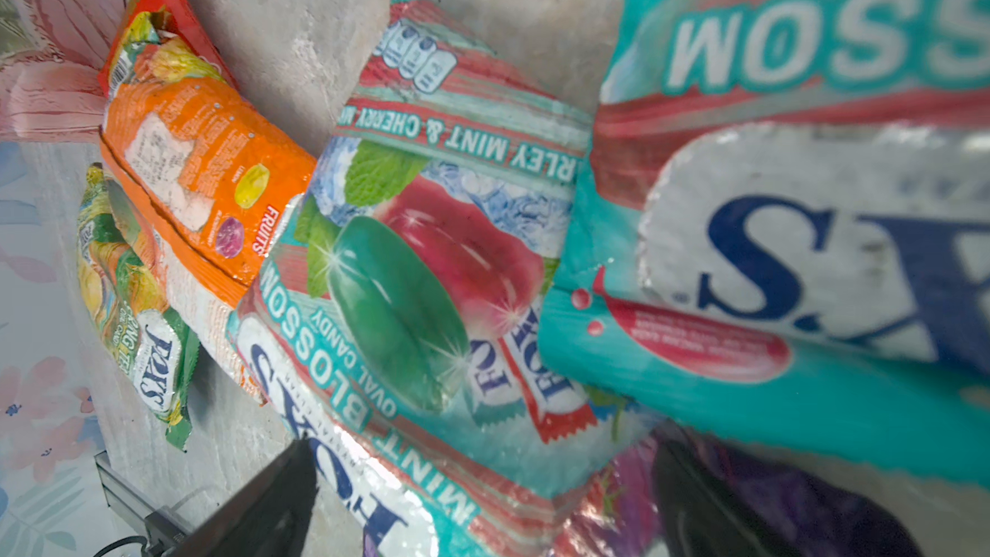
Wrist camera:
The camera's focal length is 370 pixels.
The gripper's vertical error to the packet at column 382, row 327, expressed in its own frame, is 1.0 inches up.
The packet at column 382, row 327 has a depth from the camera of 3.9 inches.
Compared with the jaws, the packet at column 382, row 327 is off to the left.
